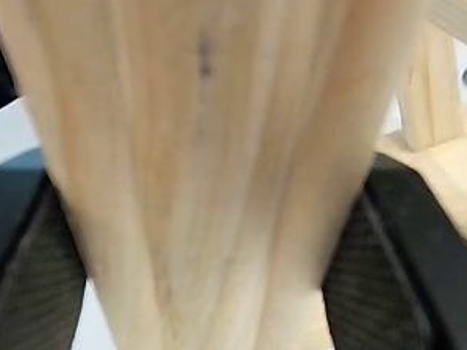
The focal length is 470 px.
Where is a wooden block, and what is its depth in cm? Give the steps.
Position in the image: (171, 121)
Edges: (61, 191), (406, 60)
Apparent size = sqrt((406 - 61)^2 + (191 - 60)^2) = 369 px
True size ≈ 4.9 cm
Depth = focal length * true size / apparent size = 470 * 4.9 / 369 = 6.2 cm
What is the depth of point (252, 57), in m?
0.056
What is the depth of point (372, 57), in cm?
5.7
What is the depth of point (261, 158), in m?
0.062
